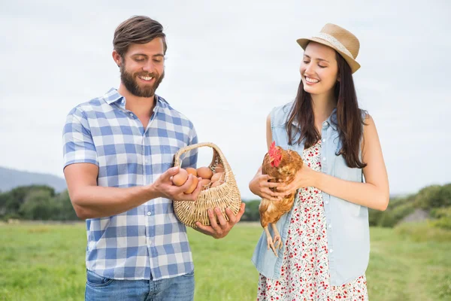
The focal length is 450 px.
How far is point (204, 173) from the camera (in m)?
2.51
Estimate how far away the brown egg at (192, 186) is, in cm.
212.9
